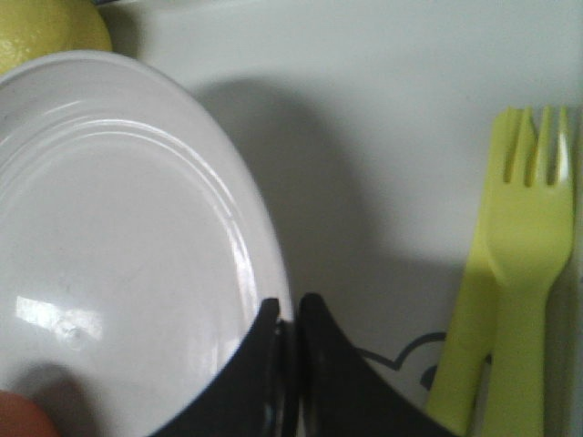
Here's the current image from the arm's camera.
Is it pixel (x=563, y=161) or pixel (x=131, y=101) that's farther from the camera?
pixel (x=131, y=101)

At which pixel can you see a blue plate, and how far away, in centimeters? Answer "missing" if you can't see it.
missing

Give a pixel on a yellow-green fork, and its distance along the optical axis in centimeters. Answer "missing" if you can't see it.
(x=524, y=246), 13.5 centimeters

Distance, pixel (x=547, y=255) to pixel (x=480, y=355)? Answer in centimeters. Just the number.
3.6

